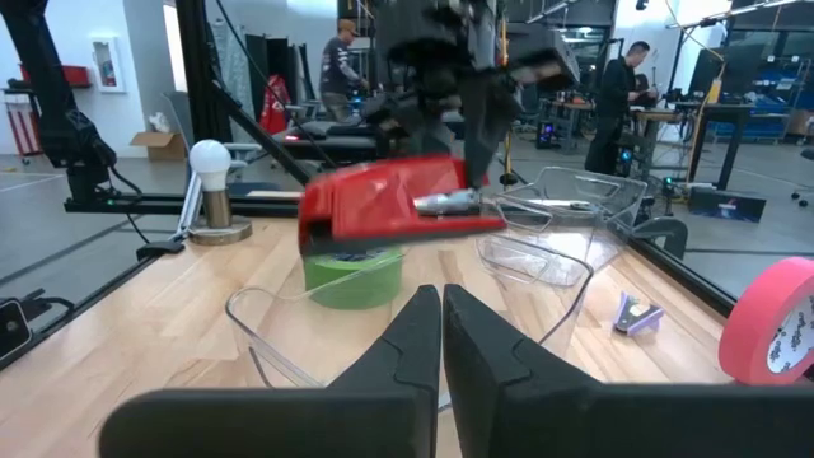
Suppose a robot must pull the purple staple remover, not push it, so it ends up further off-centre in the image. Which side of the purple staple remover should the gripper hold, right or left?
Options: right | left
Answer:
right
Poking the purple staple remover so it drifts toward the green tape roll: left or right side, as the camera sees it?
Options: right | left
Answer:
right
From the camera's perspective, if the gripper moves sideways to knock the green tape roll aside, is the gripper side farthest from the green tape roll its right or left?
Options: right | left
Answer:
right
